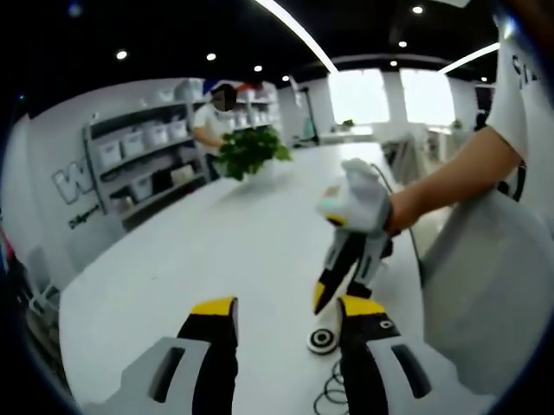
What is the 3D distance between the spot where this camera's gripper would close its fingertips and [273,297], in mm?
203

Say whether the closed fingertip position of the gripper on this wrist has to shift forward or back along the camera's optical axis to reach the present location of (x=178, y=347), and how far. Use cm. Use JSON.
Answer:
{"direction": "back", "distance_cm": 6.7}

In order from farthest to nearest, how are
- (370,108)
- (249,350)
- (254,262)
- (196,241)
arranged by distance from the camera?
1. (370,108)
2. (196,241)
3. (254,262)
4. (249,350)

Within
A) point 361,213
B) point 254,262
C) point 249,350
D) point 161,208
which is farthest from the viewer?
point 161,208

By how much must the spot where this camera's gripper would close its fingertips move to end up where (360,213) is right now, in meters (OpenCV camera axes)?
(0.077, -0.057, 0.063)

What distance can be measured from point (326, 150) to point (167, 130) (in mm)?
1866

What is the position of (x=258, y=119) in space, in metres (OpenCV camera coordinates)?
(-0.523, -1.984, 3.580)

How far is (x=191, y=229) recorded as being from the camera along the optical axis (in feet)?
2.026

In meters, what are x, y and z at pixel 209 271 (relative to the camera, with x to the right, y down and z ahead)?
(-0.168, 0.138, 0.387)

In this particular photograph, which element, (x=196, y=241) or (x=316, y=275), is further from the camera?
(x=196, y=241)

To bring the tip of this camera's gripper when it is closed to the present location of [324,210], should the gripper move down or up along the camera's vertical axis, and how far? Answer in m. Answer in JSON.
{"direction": "up", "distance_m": 0.060}

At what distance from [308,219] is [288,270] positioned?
0.659ft

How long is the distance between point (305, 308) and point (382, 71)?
5.596 meters

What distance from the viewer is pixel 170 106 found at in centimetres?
172.8

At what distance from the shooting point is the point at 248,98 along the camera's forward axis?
2.983 m

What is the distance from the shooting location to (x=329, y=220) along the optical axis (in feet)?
0.671

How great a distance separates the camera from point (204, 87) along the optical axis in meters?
2.601

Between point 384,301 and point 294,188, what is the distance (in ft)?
1.968

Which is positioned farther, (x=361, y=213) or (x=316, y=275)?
(x=316, y=275)

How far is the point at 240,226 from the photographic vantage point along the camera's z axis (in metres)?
0.567

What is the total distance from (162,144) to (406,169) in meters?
2.342

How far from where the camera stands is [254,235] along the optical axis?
49.8 centimetres

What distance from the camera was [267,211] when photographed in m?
0.623

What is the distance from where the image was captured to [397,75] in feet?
10.299

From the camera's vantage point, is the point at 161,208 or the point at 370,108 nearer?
the point at 161,208

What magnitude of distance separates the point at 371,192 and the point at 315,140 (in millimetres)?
2034

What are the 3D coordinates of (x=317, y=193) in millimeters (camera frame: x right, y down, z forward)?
(130, -71, 684)
